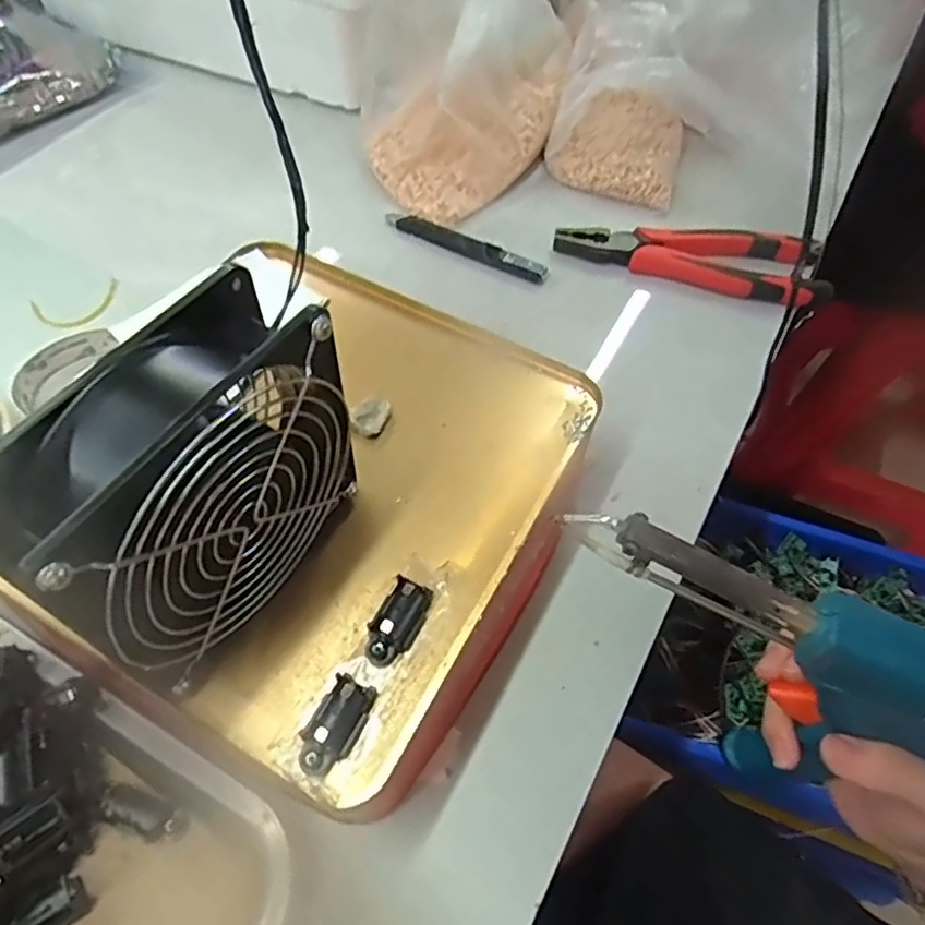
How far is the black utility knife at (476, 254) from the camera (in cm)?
50.1
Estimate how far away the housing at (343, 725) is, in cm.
25.0
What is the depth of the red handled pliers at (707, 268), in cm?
49.4
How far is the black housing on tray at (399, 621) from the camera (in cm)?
27.5
